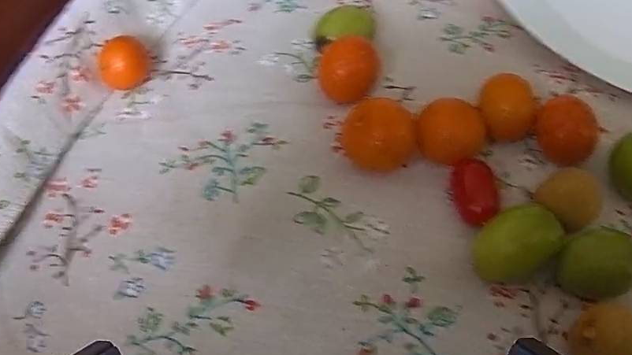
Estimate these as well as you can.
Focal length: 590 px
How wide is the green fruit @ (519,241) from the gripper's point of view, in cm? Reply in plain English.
I'd say 3.6 cm.
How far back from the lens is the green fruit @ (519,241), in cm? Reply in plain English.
Close to 21.2 cm.
